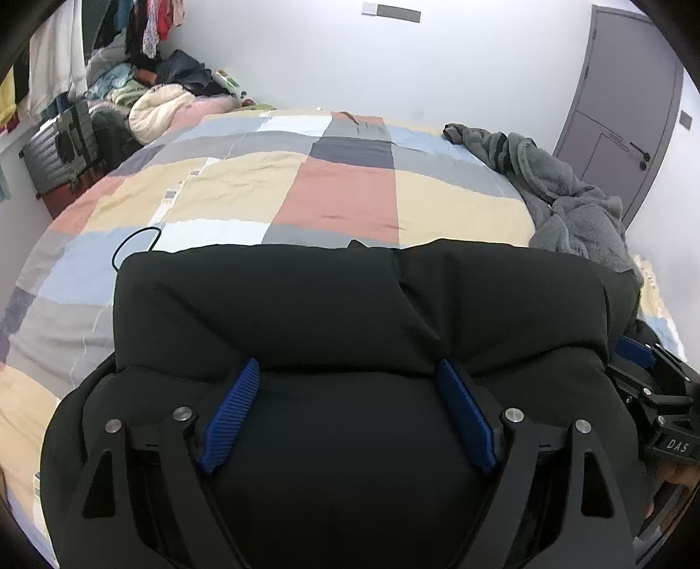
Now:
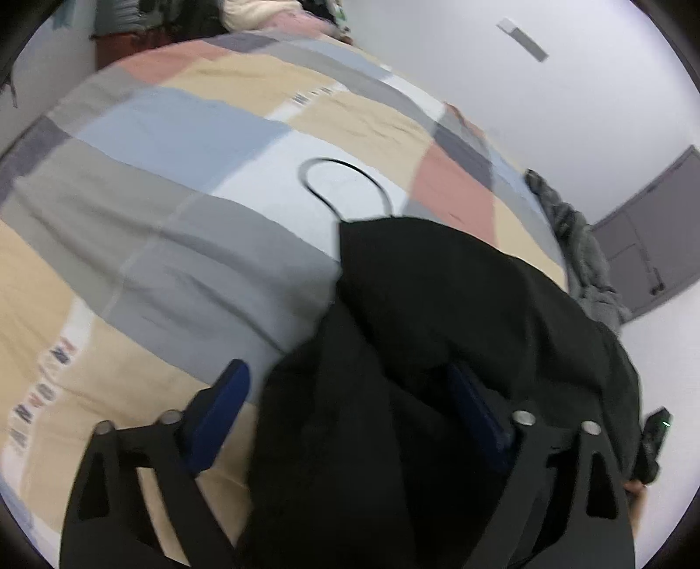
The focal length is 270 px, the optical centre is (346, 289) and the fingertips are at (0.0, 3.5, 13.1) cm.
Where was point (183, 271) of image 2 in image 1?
[99, 362]
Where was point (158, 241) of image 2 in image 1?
[86, 348]
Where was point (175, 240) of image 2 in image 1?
[92, 344]
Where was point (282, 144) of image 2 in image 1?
[159, 240]
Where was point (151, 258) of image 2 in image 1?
[82, 360]
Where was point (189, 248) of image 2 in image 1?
[101, 346]
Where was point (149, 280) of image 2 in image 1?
[84, 374]
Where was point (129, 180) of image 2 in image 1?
[69, 315]
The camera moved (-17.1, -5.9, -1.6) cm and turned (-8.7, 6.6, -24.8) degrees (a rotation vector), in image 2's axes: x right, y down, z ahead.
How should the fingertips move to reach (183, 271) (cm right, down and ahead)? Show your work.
Same point in image 1: (99, 362)
Lens distortion: too large to triangulate
Depth by eye ≈ 17.5 cm
Right of the camera ≈ -12.2 cm
Down from the camera ≈ -1.3 cm
From the fingertips = (right, down, depth) - fingertips = (-12.2, -1.3, 17.5) - (0.0, 3.5, 13.1) = (-12.2, -4.8, 4.4) cm
Would the fingertips close on that exact spot? no
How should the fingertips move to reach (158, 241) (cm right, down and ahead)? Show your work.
Same point in image 1: (86, 348)
Lens distortion: too large to triangulate
Depth by eye ≈ 17.3 cm
Right of the camera ≈ -14.9 cm
Down from the camera ≈ -3.7 cm
From the fingertips = (right, down, depth) - fingertips = (-14.9, -3.7, 17.3) - (0.0, 3.5, 13.1) = (-14.9, -7.2, 4.2) cm
Would the fingertips close on that exact spot? no
